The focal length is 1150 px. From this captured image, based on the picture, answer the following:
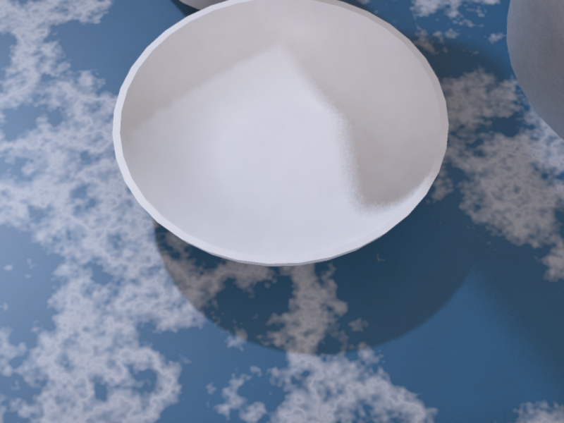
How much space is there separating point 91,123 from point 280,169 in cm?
8.8

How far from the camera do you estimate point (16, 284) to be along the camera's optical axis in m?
0.462

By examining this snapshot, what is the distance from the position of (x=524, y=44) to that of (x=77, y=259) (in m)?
0.210

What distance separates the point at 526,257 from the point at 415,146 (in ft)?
0.210

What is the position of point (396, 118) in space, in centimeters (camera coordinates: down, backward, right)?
(-4.0, -48.6, 4.9)

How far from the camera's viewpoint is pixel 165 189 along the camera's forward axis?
46.8cm

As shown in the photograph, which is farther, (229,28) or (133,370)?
(229,28)

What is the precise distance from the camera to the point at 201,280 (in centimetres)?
46.1

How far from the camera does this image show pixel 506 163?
48.8 cm

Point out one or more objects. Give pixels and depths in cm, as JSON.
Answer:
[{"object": "bowl", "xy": [280, 130], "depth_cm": 49.5}]

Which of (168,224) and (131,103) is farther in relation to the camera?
(131,103)

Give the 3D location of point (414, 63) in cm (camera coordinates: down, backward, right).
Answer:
(-6.2, -48.0, 5.5)

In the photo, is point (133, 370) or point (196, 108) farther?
point (196, 108)

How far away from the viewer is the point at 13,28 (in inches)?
21.01

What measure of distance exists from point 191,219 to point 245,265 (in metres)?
0.029

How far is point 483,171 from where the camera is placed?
0.486 metres

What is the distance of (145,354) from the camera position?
44.4 centimetres

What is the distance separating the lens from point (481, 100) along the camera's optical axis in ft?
1.662
